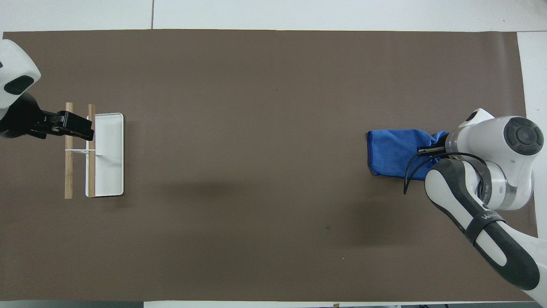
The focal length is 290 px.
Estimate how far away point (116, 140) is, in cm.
85.2
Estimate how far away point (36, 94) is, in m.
0.884
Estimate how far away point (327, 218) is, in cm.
84.0
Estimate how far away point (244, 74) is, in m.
0.883
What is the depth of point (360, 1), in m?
0.916
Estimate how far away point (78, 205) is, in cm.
84.1
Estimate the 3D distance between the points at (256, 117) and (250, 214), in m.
0.284
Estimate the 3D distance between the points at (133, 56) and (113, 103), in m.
0.154
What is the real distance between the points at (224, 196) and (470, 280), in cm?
72.8
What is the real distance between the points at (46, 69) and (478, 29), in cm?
132.9
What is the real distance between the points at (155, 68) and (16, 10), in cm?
49.1
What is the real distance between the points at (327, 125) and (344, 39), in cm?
27.2
